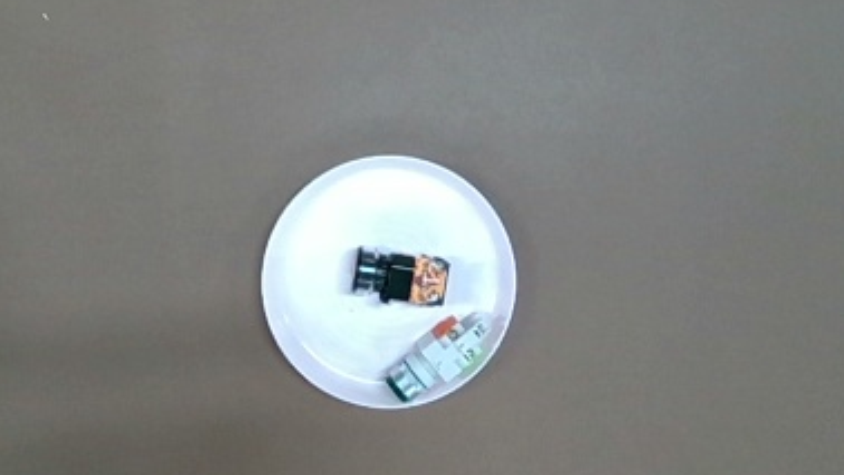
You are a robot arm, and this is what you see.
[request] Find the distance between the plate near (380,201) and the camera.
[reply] Approximately 25.3 in.
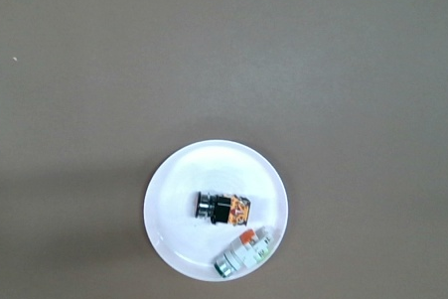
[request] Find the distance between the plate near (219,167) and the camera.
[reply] Approximately 19.8 in.
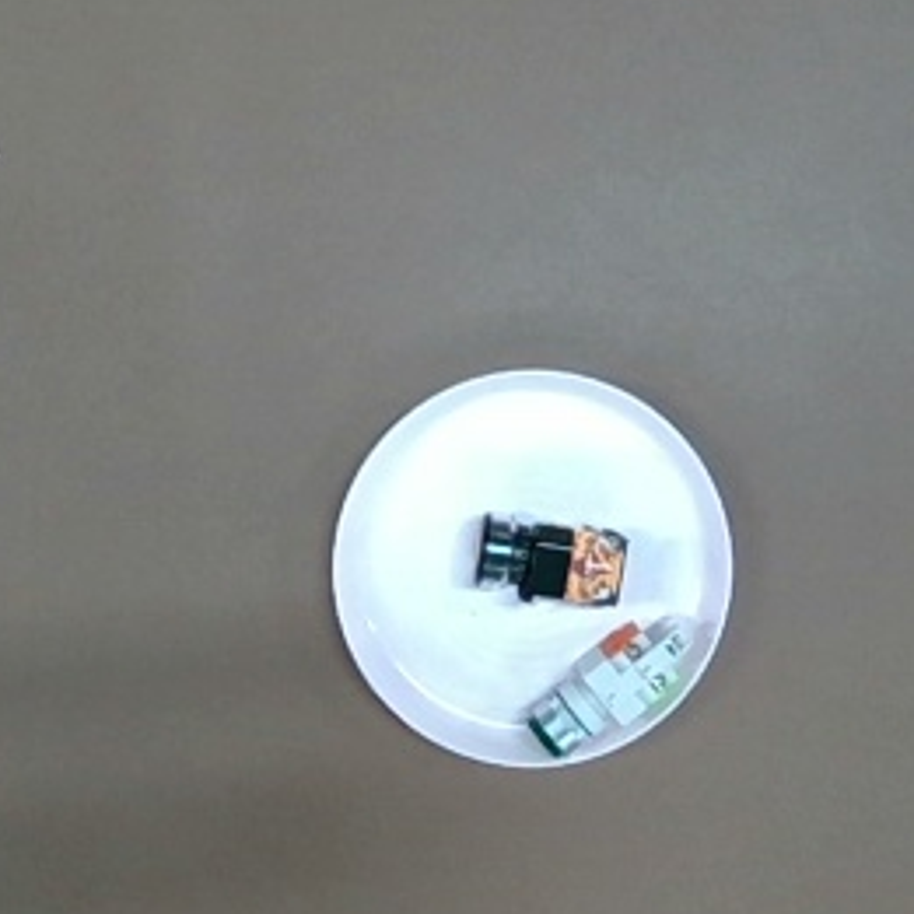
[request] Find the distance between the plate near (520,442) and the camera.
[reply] Approximately 25.3 in.
